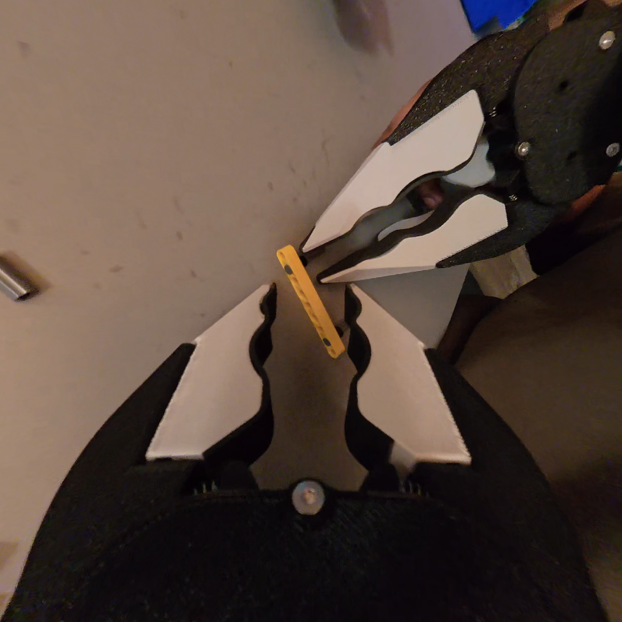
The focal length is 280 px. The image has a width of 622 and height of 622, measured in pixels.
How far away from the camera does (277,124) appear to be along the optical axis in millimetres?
169

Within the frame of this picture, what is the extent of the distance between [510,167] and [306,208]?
107 millimetres

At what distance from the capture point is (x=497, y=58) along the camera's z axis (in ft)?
0.392

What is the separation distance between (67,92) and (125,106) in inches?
0.74

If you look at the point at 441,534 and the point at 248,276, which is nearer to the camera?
the point at 441,534

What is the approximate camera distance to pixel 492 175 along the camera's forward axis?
0.153 m

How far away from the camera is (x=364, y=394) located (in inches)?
3.03

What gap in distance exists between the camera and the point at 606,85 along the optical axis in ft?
0.400

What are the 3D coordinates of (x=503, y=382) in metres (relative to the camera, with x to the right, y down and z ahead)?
(0.138, 0.052, 0.199)

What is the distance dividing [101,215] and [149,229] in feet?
0.055

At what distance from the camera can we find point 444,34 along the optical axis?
0.304 meters

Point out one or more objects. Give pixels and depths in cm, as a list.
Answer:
- metal tube (7, 275): 9.2 cm
- grey table (140, 134): 12.6 cm

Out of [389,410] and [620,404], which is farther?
[620,404]

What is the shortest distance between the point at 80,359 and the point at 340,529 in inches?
4.34

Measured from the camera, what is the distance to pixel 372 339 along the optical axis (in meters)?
0.098

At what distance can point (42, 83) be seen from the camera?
109 millimetres

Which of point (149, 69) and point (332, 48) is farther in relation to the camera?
point (332, 48)

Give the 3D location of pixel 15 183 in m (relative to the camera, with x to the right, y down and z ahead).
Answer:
(-0.103, -0.044, 0.102)
